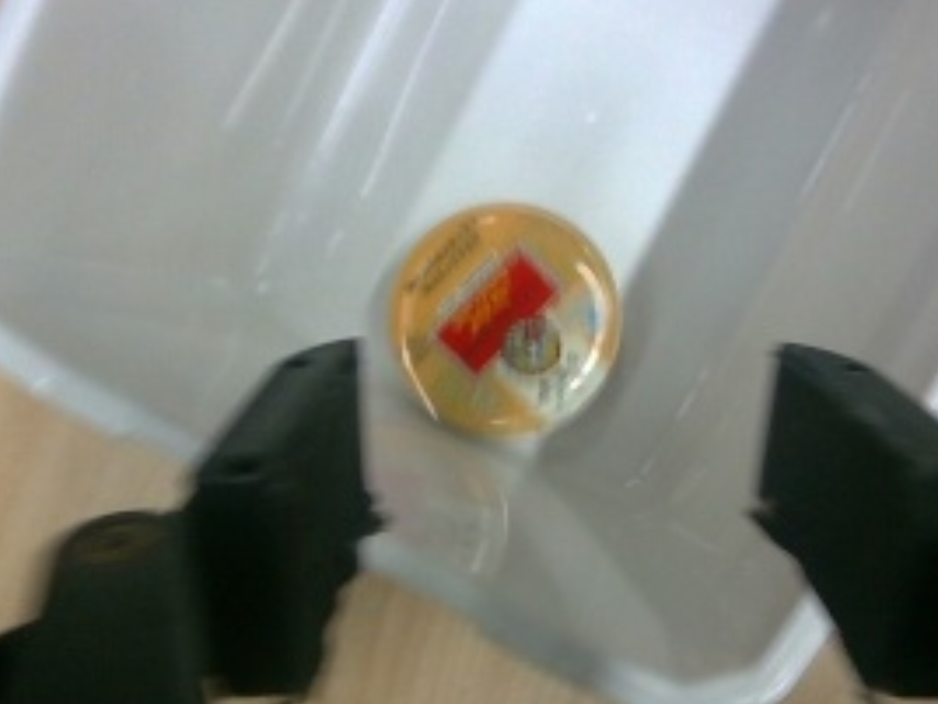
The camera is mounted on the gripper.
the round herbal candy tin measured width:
0.07 m
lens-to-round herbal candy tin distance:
0.23 m
